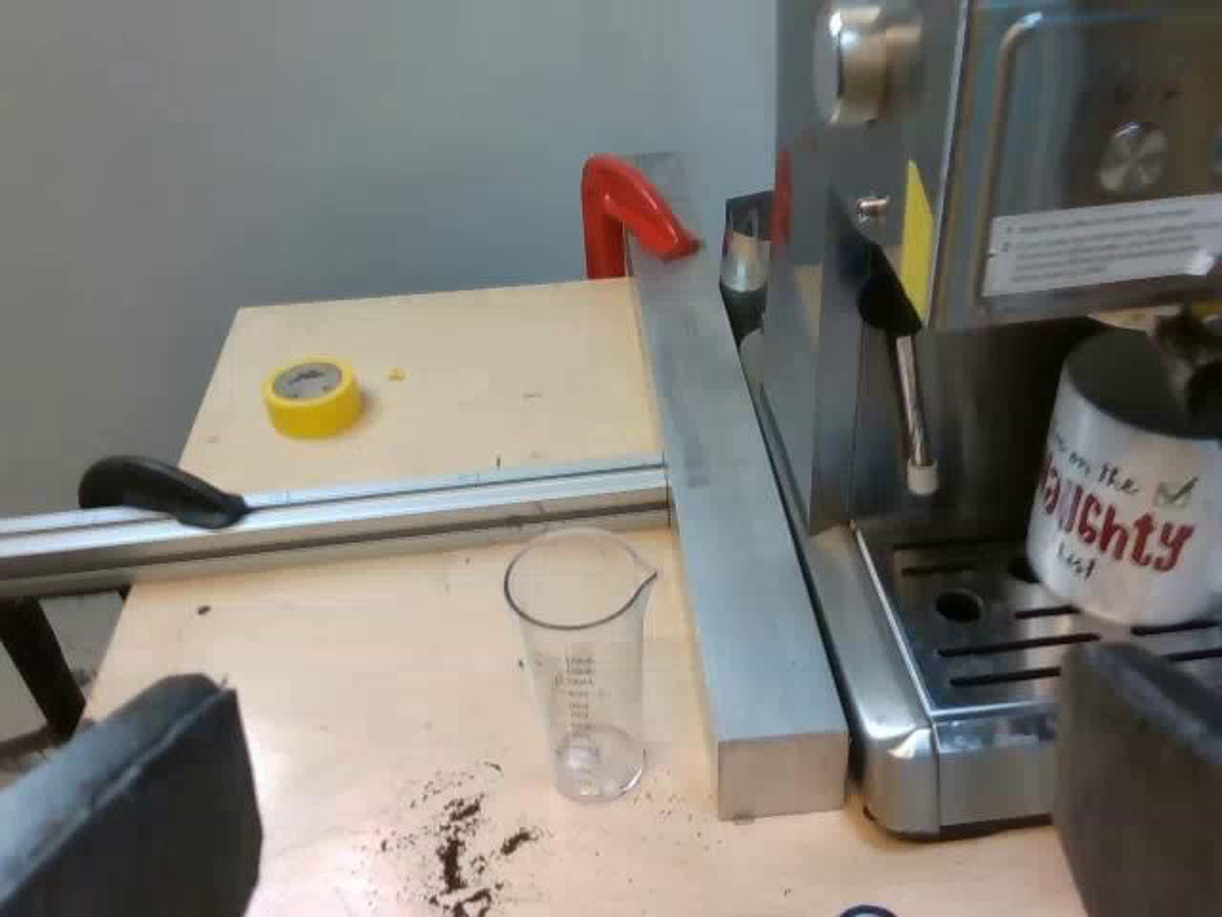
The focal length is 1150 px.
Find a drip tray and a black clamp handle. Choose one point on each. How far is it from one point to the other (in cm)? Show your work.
Drip tray: at (955, 660), depth ≈ 46.6 cm
Black clamp handle: at (163, 491), depth ≈ 61.4 cm
Gap across the image ≈ 38.2 cm
Depth gap = 61.4 - 46.6 = 14.8 cm
Straight-line distance = sqrt(gap across the image^2 + depth gap^2) = sqrt(38.2^2 + 14.8^2) = 41.0 cm
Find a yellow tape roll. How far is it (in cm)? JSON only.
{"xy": [312, 396], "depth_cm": 71.5}
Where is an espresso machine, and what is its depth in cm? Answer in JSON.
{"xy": [898, 230], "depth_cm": 35.8}
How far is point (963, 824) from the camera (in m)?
0.468
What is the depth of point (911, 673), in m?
0.462
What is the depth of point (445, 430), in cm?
70.9
